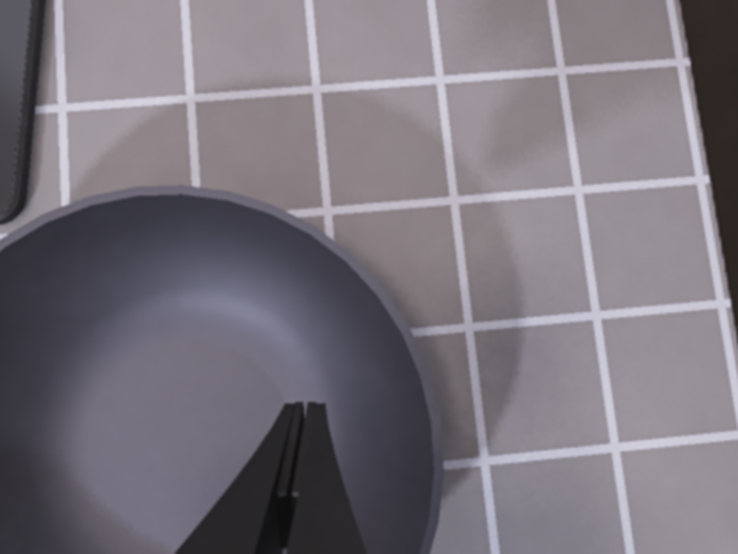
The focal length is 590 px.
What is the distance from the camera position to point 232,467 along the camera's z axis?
211 mm

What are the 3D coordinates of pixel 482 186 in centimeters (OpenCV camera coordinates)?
(4.5, -3.6, 23.4)

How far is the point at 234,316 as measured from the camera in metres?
0.216

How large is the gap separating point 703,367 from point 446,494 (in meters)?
0.111

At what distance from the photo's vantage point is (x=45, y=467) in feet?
0.670

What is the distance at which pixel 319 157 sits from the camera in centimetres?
23.1

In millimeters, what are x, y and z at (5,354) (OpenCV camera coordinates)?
(-123, 26, 195)

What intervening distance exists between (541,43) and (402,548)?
0.652 feet

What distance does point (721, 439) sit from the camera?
0.744ft

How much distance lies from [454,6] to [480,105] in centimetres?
4.3

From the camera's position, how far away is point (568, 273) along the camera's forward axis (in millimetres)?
231

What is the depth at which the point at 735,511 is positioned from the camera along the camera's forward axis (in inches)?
8.81

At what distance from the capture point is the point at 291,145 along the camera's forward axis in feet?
0.759

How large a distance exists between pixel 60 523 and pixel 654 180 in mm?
256
